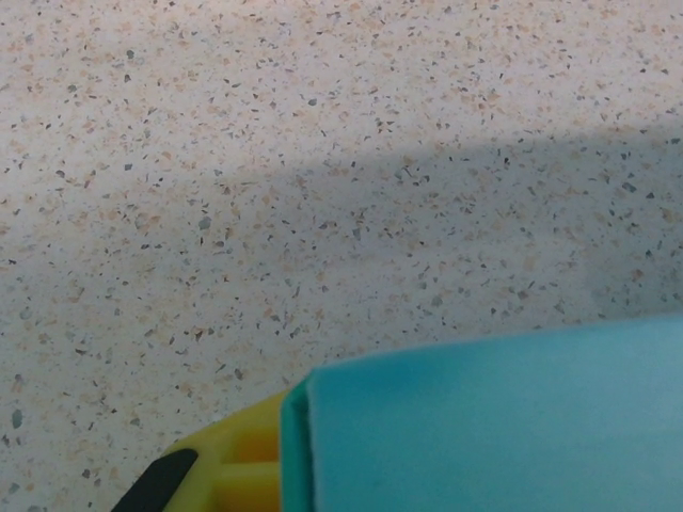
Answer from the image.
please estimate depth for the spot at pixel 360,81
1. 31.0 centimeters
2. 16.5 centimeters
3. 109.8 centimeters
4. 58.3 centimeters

2

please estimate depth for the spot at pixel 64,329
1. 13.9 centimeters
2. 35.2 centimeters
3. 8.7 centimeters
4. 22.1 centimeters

1

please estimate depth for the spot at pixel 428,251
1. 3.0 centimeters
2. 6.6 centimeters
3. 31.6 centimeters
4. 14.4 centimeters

4

